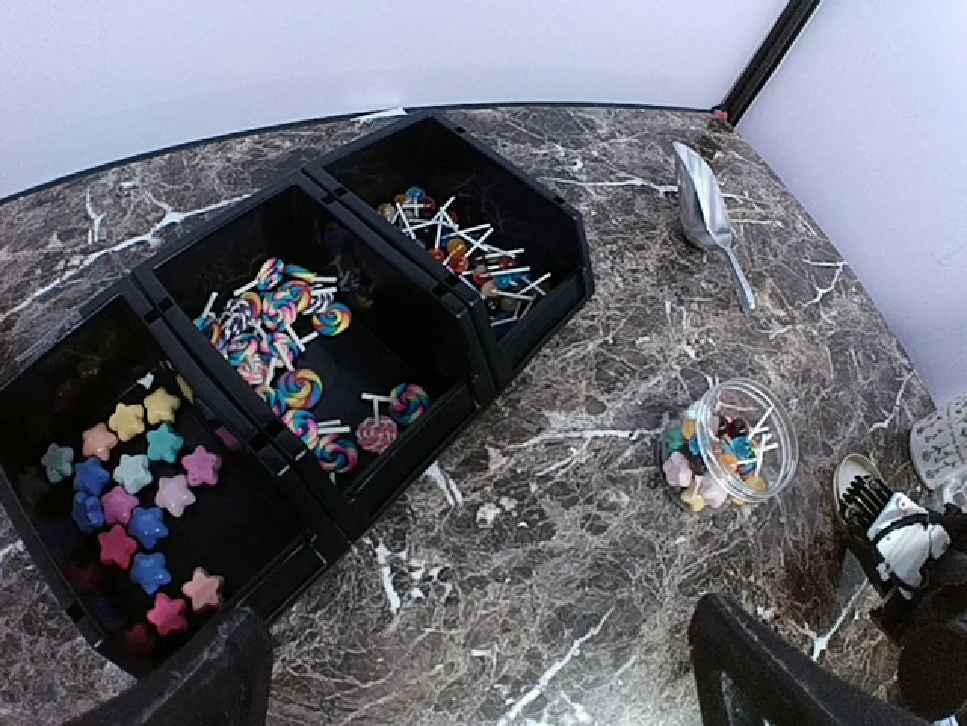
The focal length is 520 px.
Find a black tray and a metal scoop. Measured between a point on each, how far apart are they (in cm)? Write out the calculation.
Black tray: pixel (428, 152), depth ≈ 36.7 cm
Metal scoop: pixel (706, 223), depth ≈ 43.8 cm
Difference in the image plane ≈ 25.3 cm
Depth difference = 43.8 − 36.7 = 7.1 cm
Straight-line distance = √(difference in the image plane² + depth difference²) = √(25.3² + 7.1²) = 26.3 cm
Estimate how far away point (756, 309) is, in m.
0.459
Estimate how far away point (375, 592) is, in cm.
26.2
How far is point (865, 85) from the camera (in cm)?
51.2
